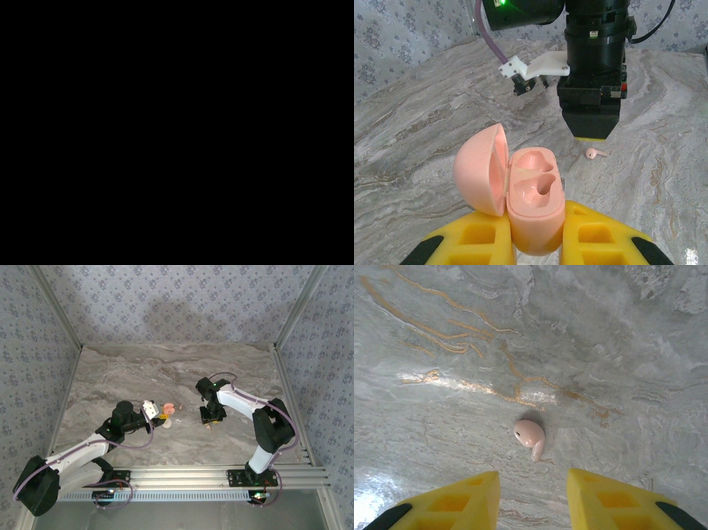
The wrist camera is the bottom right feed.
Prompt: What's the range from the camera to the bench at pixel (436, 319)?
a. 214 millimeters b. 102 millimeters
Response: b

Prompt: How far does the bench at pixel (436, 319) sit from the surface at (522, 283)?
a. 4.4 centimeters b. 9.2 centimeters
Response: a

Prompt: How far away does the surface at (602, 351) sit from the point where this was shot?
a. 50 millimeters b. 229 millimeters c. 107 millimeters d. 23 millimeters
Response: c

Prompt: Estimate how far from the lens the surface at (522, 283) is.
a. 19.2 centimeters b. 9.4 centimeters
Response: b

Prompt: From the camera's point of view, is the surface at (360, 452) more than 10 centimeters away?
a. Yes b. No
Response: a

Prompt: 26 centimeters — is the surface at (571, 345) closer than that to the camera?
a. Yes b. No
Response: a

